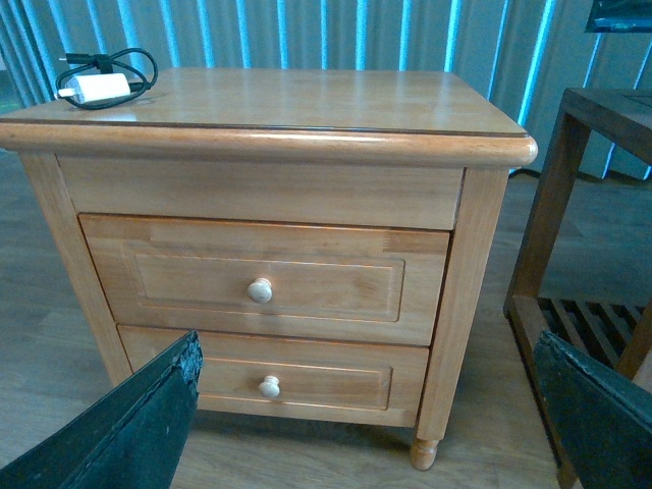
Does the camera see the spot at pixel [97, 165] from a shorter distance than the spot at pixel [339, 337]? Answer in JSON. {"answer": true}
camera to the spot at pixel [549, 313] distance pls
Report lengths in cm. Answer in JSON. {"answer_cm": 83.0}
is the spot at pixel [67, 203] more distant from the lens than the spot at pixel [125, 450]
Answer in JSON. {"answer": true}
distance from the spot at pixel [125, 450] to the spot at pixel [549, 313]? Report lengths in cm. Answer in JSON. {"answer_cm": 91.2}
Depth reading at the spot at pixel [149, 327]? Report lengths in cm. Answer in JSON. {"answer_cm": 48.5}
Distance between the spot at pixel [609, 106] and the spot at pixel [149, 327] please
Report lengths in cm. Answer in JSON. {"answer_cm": 65.2}
